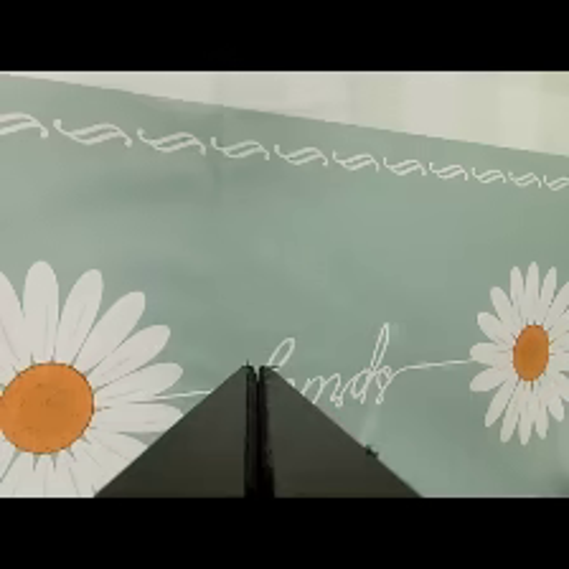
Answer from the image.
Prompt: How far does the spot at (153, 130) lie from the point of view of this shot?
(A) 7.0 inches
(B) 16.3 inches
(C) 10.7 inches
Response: (C)

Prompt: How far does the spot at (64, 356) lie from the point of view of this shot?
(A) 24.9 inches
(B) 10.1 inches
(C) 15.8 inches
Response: (B)

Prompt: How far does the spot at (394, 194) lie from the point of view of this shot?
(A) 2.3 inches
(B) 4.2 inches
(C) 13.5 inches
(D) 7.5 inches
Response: (C)

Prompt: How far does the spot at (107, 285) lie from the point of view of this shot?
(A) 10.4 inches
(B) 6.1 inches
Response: (A)

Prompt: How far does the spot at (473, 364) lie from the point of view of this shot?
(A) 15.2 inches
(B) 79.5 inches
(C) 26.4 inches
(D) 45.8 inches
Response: (A)

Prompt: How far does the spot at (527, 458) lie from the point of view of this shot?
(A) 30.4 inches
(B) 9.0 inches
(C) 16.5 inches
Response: (C)

